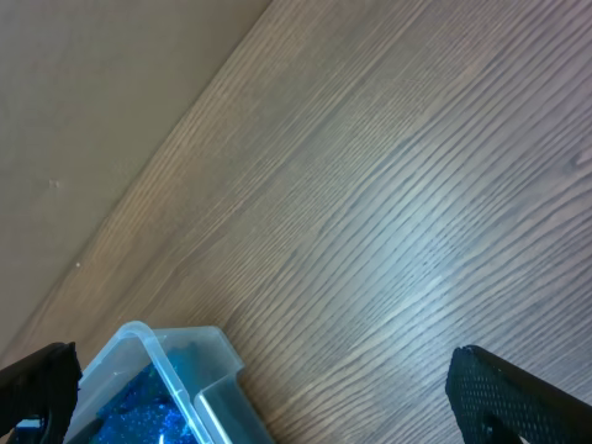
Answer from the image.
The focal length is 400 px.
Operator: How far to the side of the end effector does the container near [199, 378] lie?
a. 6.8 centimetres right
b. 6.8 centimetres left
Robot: b.
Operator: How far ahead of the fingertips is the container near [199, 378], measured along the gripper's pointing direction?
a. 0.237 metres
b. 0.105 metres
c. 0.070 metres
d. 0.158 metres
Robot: a.
